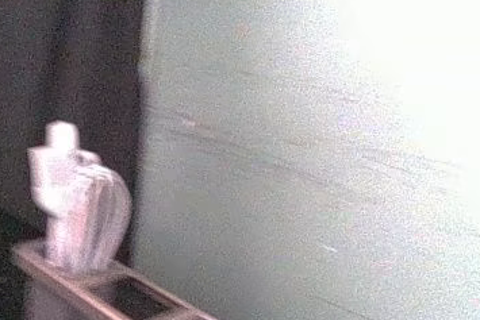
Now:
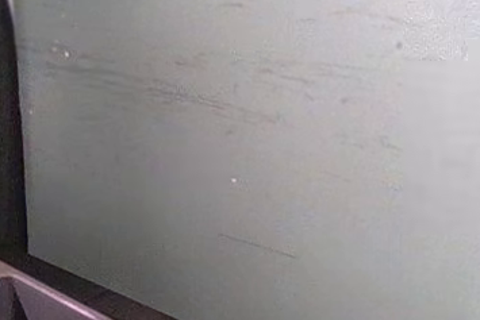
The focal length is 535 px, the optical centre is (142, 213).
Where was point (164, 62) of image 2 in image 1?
[276, 140]
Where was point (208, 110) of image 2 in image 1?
[312, 185]
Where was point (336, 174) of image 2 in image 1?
[426, 254]
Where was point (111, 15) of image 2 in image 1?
[232, 96]
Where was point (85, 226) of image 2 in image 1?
[186, 273]
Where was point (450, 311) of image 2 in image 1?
out of view
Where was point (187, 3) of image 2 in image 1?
[302, 93]
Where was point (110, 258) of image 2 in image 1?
[205, 305]
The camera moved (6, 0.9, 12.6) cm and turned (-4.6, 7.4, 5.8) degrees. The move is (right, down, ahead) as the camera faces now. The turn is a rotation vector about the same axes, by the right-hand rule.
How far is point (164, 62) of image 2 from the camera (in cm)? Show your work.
Match in image 1: (276, 140)
Lens distortion: small
With the camera's turn undone = (276, 140) rotated by (4.6, -7.4, -5.8) degrees = (196, 88)
Parallax in x = 196 - 164 = 32 px
Pixels from centre = 196 - 142 = 54 px
Depth = (focal length × move right - pixels from centre × move ahead) / parallax = (535 × 6 - 54 × 12.6) / 32 = (3210 - 680.4) / 32 = 2529.6 / 32 = 79.0 cm
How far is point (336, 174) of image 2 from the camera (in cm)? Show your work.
Match in image 1: (426, 254)
Lens distortion: small
With the camera's turn undone = (426, 254) rotated by (4.6, -7.4, -5.8) degrees = (343, 186)
Parallax in y = 186 - 174 = 12 px
Pixels from centre = 186 - 213 = -27 px
Depth = (focal length × move down - pixels from centre × move ahead) / parallax = (535 × 0.9 - (-27) × 12.6) / 12 = (481.5 - (-340.2)) / 12 = 821.7 / 12 = 68.5 cm
